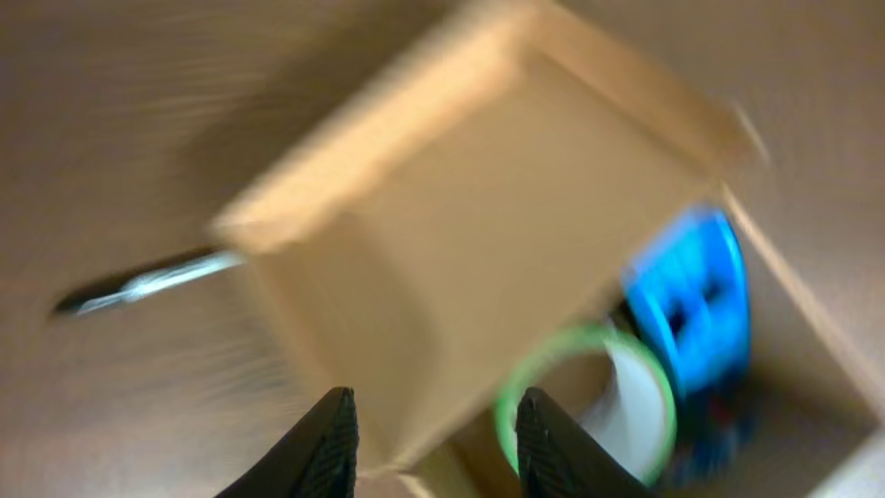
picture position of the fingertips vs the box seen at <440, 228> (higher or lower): Lower
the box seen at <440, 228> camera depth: 22.9 centimeters
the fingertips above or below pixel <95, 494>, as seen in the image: Above
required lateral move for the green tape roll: Right
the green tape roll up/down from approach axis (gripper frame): Down by 12.2 centimeters
